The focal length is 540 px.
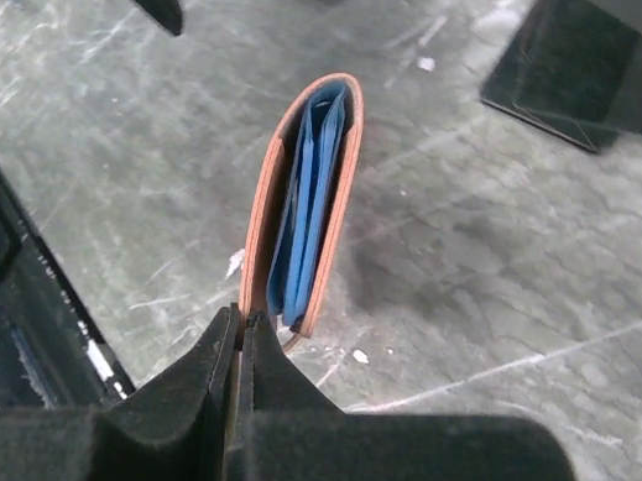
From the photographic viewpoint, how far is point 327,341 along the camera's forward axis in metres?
0.275

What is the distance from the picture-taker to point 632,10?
21.7 centimetres

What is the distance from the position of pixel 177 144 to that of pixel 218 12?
8.0cm

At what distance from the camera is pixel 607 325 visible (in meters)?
0.222

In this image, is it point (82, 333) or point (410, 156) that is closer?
point (410, 156)

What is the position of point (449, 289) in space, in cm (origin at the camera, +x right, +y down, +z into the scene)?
(5.7, 2.2, 24.9)

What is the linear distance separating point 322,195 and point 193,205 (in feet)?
0.623

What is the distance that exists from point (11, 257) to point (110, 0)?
204mm

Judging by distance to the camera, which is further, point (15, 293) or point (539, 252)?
point (15, 293)

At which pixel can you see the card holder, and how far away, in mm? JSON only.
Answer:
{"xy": [306, 194], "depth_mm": 145}

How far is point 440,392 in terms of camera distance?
0.818 ft

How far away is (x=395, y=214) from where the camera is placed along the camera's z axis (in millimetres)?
262

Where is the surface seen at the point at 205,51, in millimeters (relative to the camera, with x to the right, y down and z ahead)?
(-69, -113, 317)

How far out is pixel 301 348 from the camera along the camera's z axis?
0.281 meters

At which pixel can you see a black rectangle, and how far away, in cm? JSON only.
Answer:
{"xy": [609, 46], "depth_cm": 22.0}

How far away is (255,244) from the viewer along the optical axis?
0.142 m

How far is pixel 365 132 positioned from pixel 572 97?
0.090m

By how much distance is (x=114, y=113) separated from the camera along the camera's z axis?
0.351 m

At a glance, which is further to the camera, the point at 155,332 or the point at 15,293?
the point at 15,293
